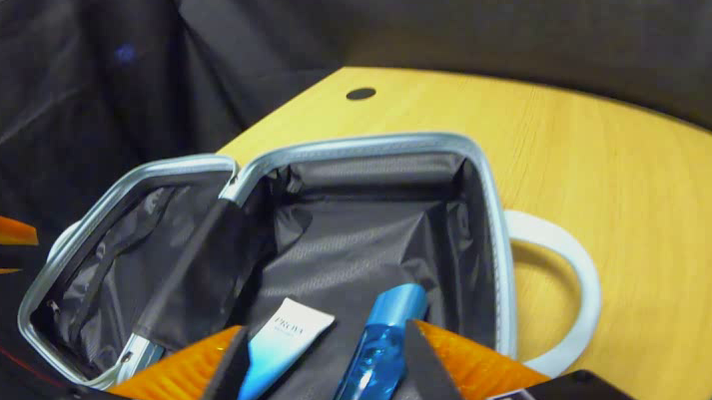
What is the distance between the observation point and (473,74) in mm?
542

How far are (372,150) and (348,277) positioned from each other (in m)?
0.141

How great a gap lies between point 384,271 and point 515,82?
1.567 feet

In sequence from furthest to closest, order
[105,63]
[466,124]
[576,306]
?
[105,63], [466,124], [576,306]

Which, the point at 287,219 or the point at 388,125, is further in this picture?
the point at 388,125

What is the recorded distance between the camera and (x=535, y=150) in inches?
14.58

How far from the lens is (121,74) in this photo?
23.96 inches

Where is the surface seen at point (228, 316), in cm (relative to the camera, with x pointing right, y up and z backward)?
(-10.6, -11.4, -24.2)

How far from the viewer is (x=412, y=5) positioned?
47.5 centimetres

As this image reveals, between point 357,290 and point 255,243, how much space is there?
0.357ft

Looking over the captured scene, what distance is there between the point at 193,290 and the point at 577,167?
1.436ft

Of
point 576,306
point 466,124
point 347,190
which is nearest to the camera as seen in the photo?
point 576,306

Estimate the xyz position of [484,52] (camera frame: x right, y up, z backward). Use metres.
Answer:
(0.239, 0.296, -0.488)

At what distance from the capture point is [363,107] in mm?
545

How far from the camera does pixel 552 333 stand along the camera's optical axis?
205mm

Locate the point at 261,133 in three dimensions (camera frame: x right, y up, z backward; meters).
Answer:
(-0.172, 0.140, -0.559)

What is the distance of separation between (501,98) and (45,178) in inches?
41.39

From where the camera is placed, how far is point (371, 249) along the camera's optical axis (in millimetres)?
293

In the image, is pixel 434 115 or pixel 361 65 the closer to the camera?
pixel 434 115

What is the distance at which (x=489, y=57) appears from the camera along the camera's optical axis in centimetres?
49.1

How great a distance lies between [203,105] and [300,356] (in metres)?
0.854

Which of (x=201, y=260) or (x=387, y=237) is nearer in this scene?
(x=201, y=260)

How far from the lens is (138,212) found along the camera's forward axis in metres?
0.363
